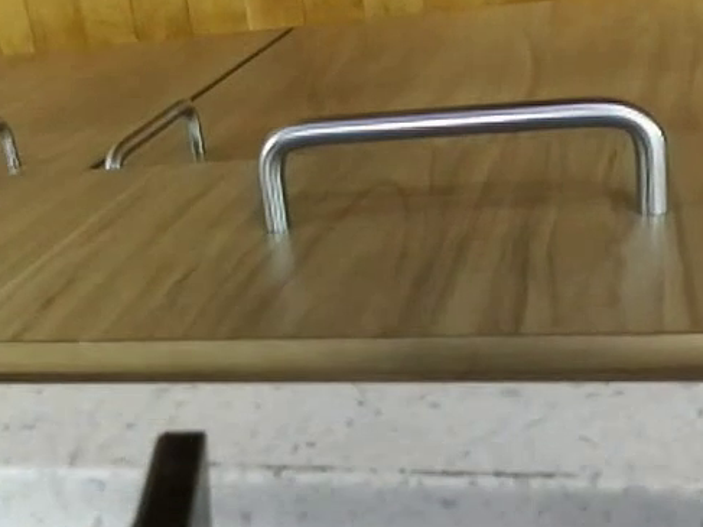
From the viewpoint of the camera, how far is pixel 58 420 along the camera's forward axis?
21.4 centimetres

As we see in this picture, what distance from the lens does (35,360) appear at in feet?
0.857

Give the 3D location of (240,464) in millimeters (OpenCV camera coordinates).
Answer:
(-20, 37, 190)

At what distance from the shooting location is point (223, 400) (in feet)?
0.706

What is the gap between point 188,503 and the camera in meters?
0.132

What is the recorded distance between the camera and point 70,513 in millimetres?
199

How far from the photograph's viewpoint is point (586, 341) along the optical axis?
23.6 centimetres

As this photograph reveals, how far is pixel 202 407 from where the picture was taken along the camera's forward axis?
212 mm

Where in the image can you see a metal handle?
[465,123]

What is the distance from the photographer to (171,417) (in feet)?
0.689

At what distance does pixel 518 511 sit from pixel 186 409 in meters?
0.072

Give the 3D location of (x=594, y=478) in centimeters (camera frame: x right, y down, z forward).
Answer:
(4.0, 3.6, 17.5)
